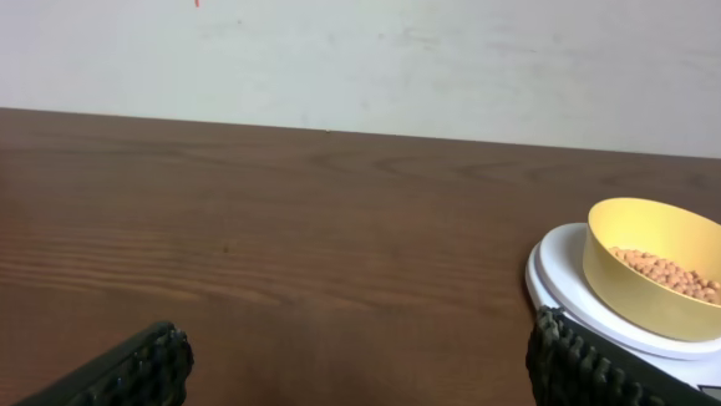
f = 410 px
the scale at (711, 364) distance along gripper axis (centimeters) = 12.2
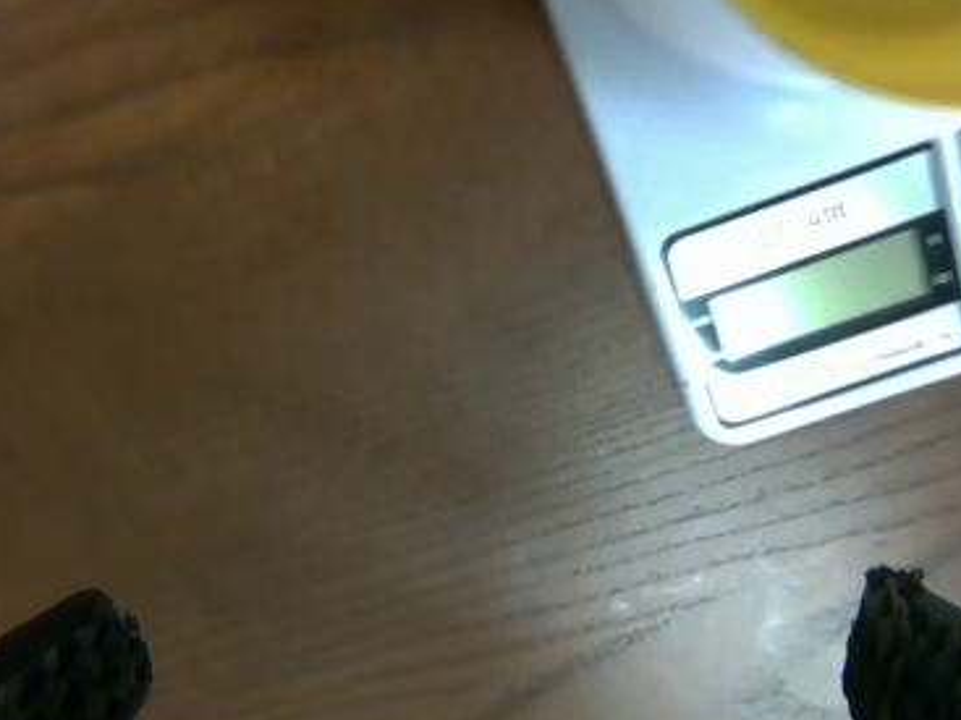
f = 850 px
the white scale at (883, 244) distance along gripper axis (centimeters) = 12.4
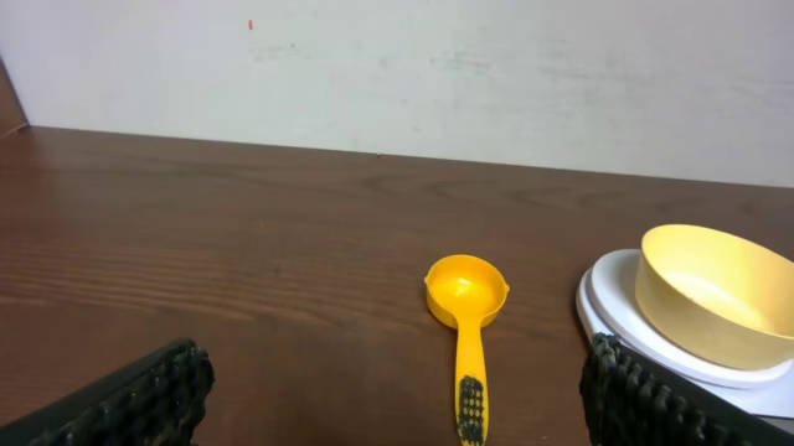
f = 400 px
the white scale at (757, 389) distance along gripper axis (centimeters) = 11.9
